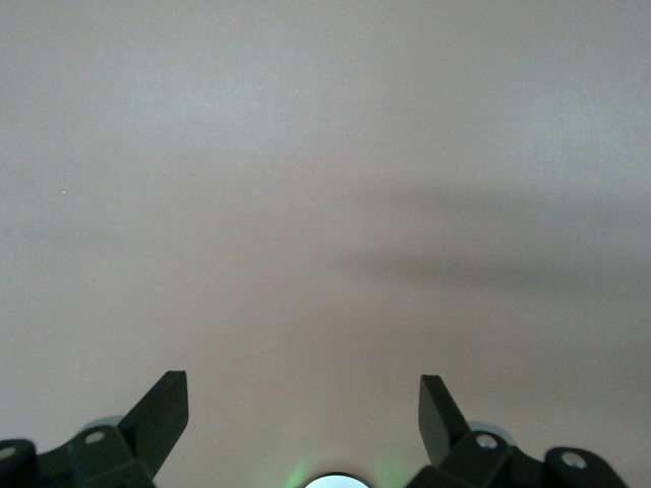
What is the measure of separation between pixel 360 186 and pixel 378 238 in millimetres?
82

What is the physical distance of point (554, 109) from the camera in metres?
0.533

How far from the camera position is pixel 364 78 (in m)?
0.535

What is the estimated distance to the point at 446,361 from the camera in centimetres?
63.4

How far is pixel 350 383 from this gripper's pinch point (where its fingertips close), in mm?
518

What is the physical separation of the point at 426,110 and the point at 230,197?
307mm

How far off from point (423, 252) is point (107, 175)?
0.489 meters

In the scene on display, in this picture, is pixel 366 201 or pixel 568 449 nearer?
pixel 568 449

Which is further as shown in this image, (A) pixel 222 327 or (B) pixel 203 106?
(A) pixel 222 327

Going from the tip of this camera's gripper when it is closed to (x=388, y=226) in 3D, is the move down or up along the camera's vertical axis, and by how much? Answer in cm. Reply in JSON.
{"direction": "up", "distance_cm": 9.5}

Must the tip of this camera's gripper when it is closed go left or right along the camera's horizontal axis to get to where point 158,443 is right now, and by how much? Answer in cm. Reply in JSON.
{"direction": "left", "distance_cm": 4.5}

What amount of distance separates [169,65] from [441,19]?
375mm

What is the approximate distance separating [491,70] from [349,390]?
528mm

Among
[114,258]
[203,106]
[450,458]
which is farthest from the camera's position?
[114,258]

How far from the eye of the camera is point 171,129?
1.859 feet

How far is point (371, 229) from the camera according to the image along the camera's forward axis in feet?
1.925

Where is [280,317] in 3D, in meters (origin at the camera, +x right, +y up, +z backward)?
(-0.077, -0.111, -0.631)

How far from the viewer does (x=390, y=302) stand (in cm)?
61.4

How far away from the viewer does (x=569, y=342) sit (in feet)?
2.017

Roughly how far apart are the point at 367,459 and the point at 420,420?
62.2 cm

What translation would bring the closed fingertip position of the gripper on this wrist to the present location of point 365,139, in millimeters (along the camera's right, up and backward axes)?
(62, 215, -392)

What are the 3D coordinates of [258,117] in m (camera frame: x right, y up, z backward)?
(-0.099, 0.185, -0.556)

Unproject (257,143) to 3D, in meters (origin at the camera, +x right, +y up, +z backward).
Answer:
(-0.102, 0.150, -0.565)

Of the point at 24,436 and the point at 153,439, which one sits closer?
the point at 153,439

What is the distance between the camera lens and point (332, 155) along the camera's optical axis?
0.564 m

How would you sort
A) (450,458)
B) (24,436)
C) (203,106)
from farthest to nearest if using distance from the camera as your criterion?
(24,436), (203,106), (450,458)

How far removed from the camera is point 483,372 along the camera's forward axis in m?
0.636
